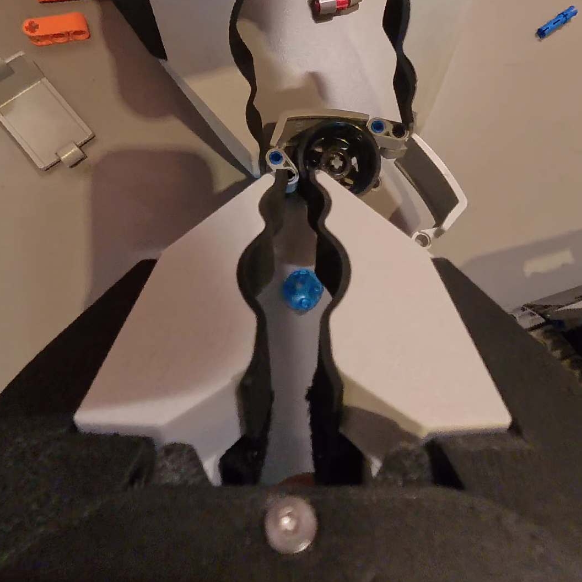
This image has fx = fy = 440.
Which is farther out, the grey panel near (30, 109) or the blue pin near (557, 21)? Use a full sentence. Seen from the camera, of the grey panel near (30, 109) and the blue pin near (557, 21) the further one is the blue pin.
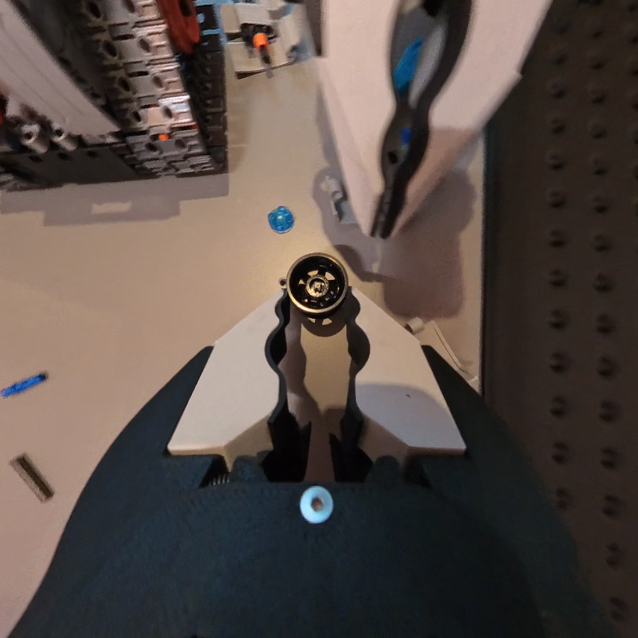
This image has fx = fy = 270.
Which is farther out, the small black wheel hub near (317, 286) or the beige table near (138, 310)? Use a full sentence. Seen from the camera, of the small black wheel hub near (317, 286) and the beige table near (138, 310) the further one is the beige table.
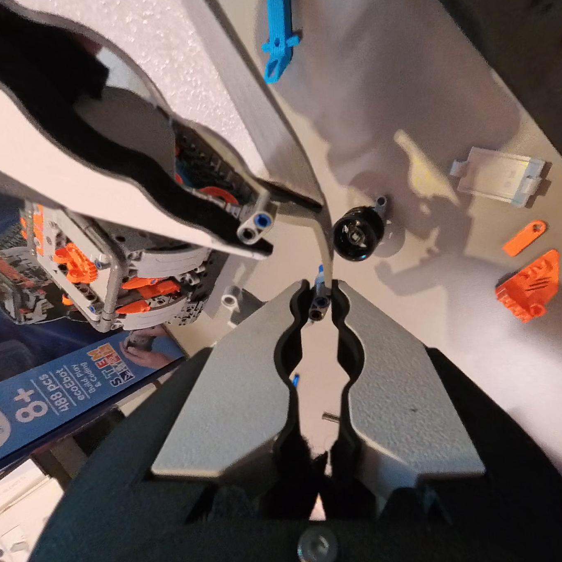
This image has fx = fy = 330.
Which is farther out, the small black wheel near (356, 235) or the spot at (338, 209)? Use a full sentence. Seen from the camera, of the small black wheel near (356, 235) and the spot at (338, 209) the further one is the spot at (338, 209).
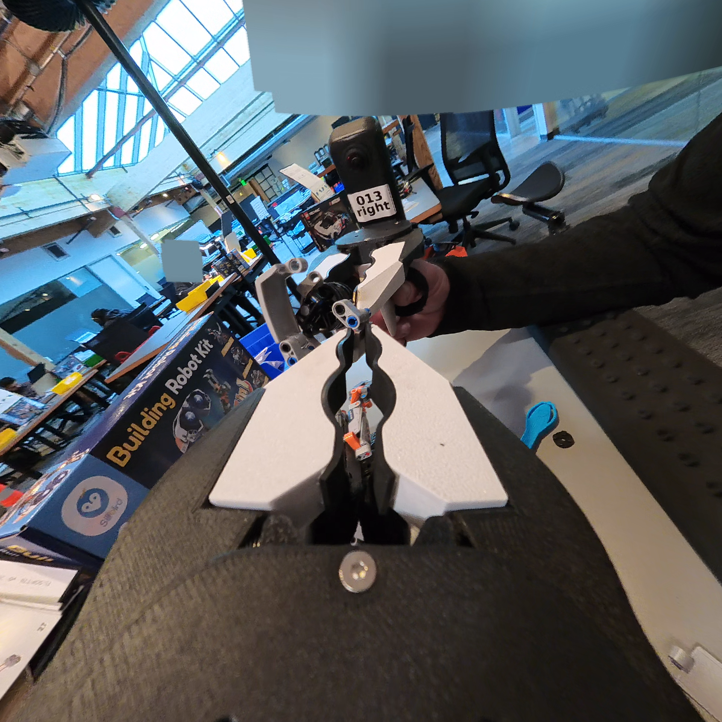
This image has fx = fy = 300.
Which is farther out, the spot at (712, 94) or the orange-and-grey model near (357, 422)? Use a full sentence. Seen from the camera, of the spot at (712, 94) and the orange-and-grey model near (357, 422) the further one is the spot at (712, 94).
